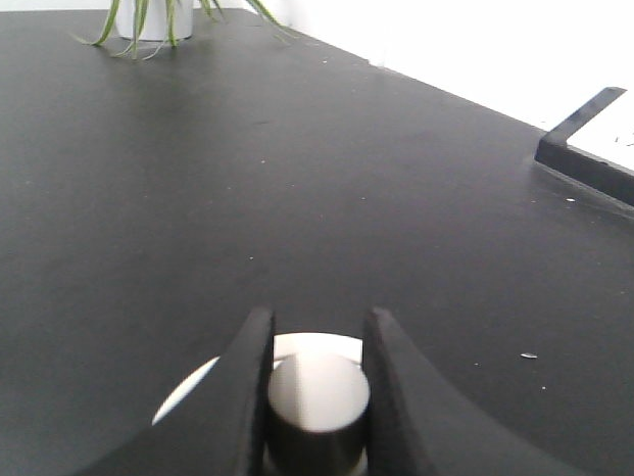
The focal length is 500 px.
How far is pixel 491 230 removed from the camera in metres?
0.383

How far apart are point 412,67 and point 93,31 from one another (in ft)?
2.124

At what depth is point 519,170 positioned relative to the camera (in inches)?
19.10

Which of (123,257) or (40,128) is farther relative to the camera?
(40,128)

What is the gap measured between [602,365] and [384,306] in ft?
0.380

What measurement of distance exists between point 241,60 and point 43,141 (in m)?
0.429

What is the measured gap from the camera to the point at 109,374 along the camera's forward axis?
0.245 m

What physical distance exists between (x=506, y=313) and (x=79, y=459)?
23.0 cm

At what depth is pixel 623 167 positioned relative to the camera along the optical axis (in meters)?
0.427

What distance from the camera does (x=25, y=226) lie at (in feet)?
1.177

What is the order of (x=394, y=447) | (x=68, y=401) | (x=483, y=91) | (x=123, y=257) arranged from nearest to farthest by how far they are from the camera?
(x=394, y=447)
(x=68, y=401)
(x=123, y=257)
(x=483, y=91)

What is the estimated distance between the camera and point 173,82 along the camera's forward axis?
71.2cm

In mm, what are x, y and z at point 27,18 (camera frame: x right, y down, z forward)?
(-634, -480, 1096)

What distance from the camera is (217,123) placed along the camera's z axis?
57.0cm

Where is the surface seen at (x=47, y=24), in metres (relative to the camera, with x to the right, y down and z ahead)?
(-0.562, -0.447, 1.046)

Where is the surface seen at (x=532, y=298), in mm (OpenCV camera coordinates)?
(131, 37, 311)

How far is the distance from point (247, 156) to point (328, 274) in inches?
8.17

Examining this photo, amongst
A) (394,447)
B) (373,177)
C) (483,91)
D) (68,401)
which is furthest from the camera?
(483,91)

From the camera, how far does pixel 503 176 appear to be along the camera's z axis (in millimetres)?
472

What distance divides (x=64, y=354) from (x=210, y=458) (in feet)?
0.733

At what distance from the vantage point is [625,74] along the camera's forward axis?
497 mm

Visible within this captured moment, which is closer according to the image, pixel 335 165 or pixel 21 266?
pixel 21 266

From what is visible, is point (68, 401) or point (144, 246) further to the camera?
point (144, 246)
